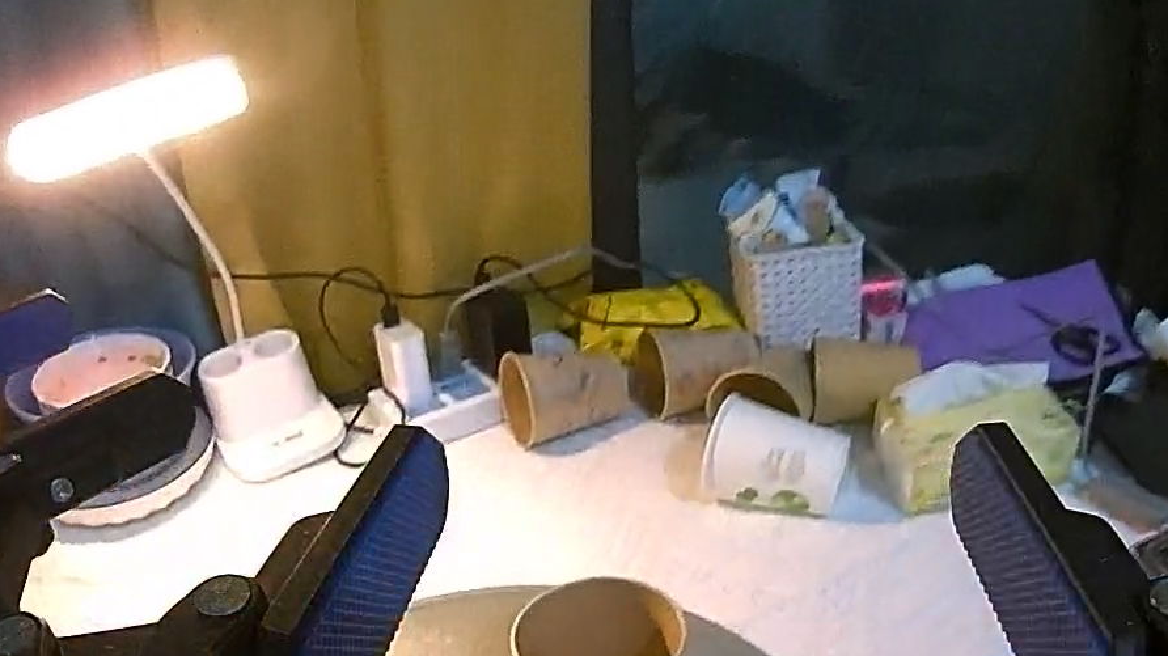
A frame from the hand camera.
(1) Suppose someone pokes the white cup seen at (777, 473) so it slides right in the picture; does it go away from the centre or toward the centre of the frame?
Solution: away from the centre
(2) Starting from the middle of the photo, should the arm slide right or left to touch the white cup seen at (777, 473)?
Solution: right
